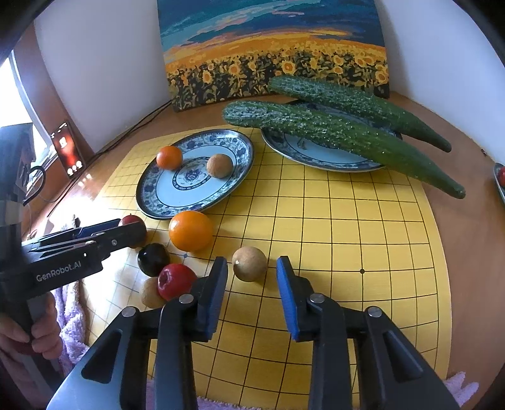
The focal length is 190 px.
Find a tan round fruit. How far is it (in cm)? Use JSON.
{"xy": [220, 165], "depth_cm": 18.6}
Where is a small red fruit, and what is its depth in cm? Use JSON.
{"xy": [175, 280], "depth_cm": 11.6}
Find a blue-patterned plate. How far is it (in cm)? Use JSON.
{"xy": [164, 192], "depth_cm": 20.9}
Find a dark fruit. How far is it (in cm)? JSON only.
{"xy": [154, 259], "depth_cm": 13.7}
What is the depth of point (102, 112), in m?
0.37
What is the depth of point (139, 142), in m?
0.35
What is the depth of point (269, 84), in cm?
26.2
